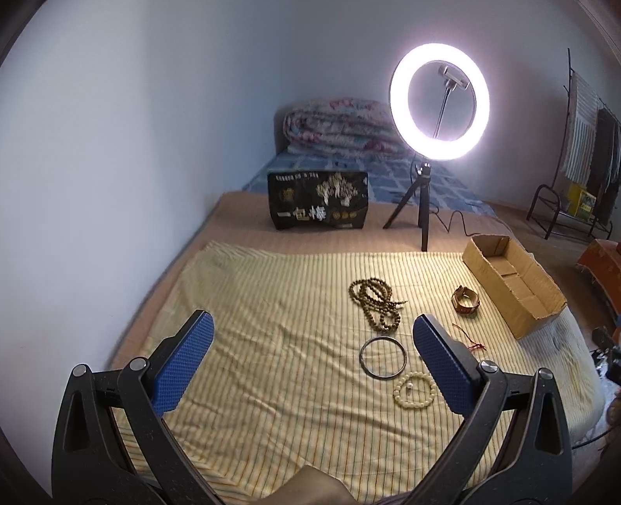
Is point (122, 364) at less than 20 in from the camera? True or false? true
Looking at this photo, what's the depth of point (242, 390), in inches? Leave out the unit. 10.7
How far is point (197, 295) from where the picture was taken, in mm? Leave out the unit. 395
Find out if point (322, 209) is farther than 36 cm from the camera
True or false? true
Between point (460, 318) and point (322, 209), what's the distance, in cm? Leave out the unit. 38.0
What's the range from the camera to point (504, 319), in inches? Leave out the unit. 13.4
